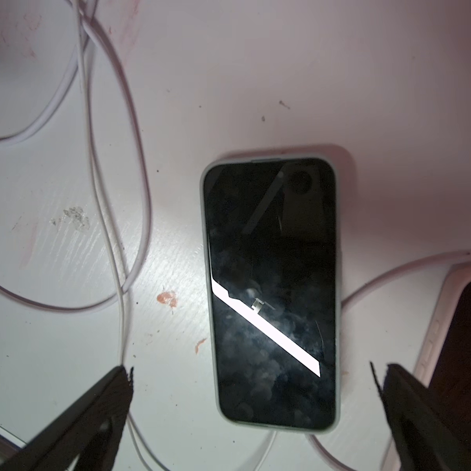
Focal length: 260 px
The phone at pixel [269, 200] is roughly 7.2 centimetres across.
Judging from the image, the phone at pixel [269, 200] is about 14.6 centimetres long.
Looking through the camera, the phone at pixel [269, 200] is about 13.8 centimetres away.
